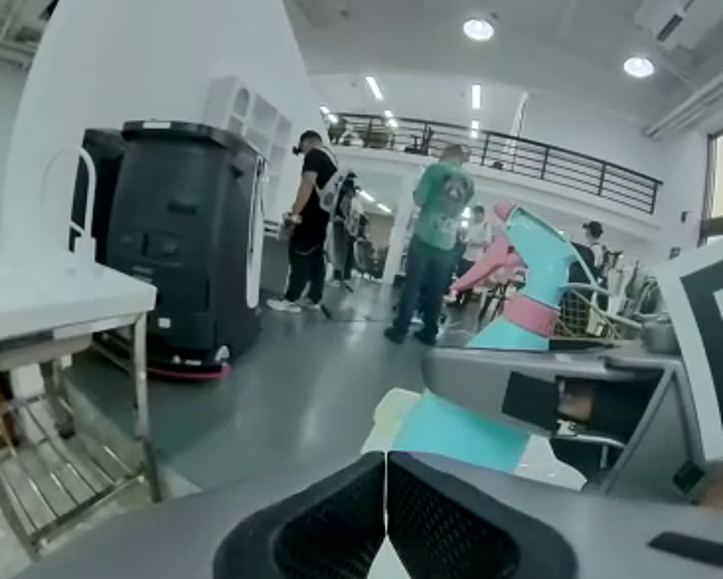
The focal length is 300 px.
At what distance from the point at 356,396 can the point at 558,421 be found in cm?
134.5

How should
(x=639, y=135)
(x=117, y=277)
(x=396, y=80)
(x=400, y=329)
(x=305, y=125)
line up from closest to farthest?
(x=117, y=277) < (x=400, y=329) < (x=305, y=125) < (x=639, y=135) < (x=396, y=80)

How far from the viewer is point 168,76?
1.71 m

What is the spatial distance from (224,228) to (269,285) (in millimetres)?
1898

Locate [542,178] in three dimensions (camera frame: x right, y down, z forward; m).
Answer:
(3.394, -2.155, 4.951)

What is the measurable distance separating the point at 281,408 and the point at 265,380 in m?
0.22

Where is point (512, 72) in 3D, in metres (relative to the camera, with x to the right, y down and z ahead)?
(2.904, -4.374, 4.798)

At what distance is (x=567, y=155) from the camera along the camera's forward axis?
4.79 m

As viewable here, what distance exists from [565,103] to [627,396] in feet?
23.42

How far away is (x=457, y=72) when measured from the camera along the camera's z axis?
5.28 metres

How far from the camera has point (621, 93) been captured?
13.051ft

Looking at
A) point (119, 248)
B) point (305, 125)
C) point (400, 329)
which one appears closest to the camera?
point (119, 248)

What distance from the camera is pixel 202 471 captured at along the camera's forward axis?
713mm

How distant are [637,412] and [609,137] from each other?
716.9cm

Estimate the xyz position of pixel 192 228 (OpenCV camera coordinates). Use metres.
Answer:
(-0.632, -0.233, 1.042)

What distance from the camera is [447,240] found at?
2.28m

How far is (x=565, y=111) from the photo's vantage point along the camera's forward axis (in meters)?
4.72

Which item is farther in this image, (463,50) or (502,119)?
(502,119)

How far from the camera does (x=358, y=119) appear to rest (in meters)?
6.53

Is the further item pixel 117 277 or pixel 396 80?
pixel 396 80

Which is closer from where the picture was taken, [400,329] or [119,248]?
[119,248]

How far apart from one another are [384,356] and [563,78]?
6.36m

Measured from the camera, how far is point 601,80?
157.35 inches
